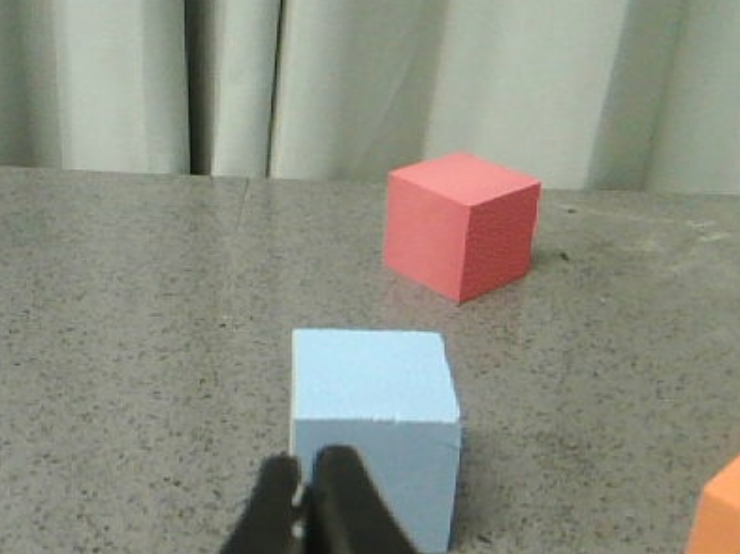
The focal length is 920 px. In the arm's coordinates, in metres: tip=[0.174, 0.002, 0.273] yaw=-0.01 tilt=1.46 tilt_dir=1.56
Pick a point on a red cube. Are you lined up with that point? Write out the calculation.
Red cube: pixel (460, 210)
Spot straight below the gripper: below the image
Error right in the image ≈ 0.073 m
Error up in the image ≈ 0.363 m
Image right, in the arm's axes = (cos(yaw), sin(yaw)) = (cos(-0.01), sin(-0.01)) = (1.000, -0.010)
Image up, in the arm's axes = (-sin(yaw), cos(yaw)) = (0.010, 1.000)
Move = error right · image right + error up · image up = 0.073 · (1.000, -0.010) + 0.363 · (0.010, 1.000) = (0.077, 0.362) m
Target = tip + move = (0.174, 0.002) + (0.077, 0.362) = (0.251, 0.364) m
Length of the move = √(0.077² + 0.362²) = 0.370 m
Lined up (within 0.02 m)? 0.370 ≥ 0.02, so no
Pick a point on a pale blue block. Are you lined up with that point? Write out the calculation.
Pale blue block: pixel (373, 392)
Spot straight below the gripper: below the image
Error right in the image ≈ 0.017 m
Error up in the image ≈ 0.186 m
Image right, in the arm's axes = (cos(yaw), sin(yaw)) = (cos(-0.01), sin(-0.01)) = (1.000, -0.010)
Image up, in the arm's axes = (-sin(yaw), cos(yaw)) = (0.010, 1.000)
Move = error right · image right + error up · image up = 0.017 · (1.000, -0.010) + 0.186 · (0.010, 1.000) = (0.019, 0.186) m
Target = tip + move = (0.174, 0.002) + (0.019, 0.186) = (0.193, 0.188) m
Length of the move = √(0.019² + 0.186²) = 0.187 m
Lined up (within 0.02 m)? 0.187 ≥ 0.02, so no
